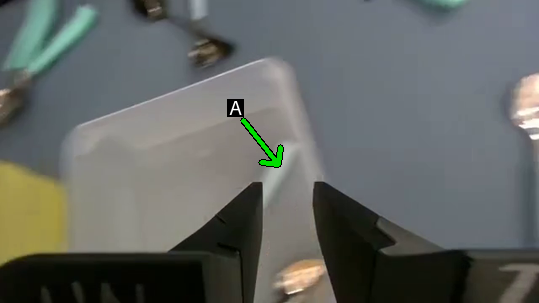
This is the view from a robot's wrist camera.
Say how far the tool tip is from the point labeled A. 13.4 cm
